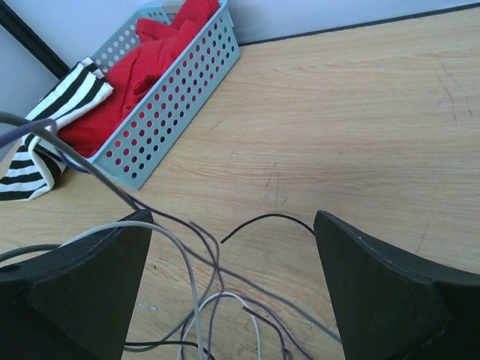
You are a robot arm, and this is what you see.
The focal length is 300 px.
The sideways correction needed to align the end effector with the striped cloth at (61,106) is 10.0 inches to the left.
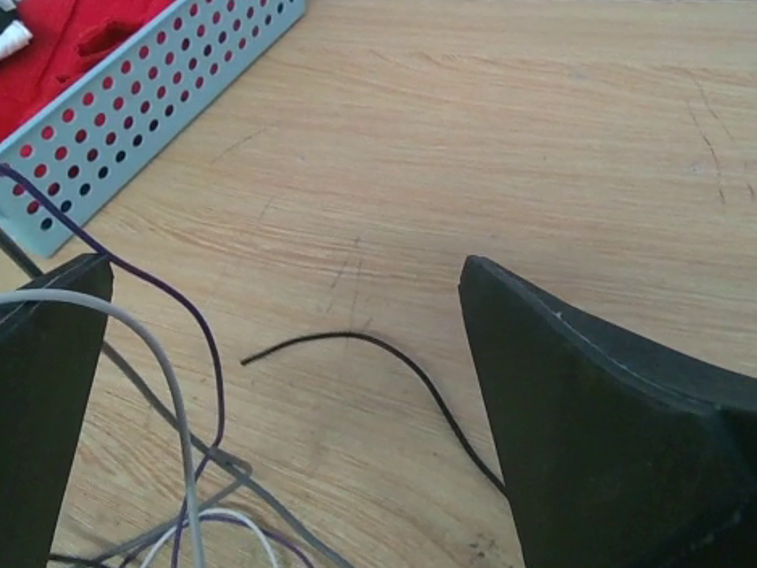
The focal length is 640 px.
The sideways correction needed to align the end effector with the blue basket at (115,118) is 4.1 inches to the left.
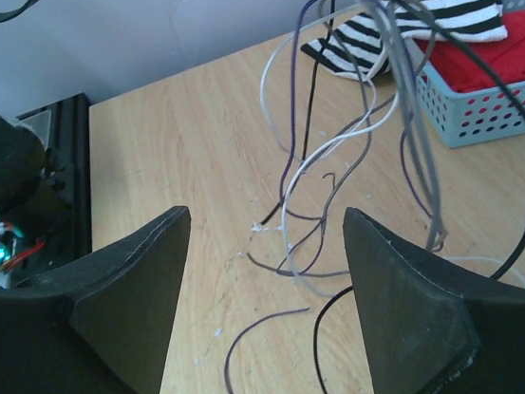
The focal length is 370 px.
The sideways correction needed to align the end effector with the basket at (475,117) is 8.4 inches to the right.
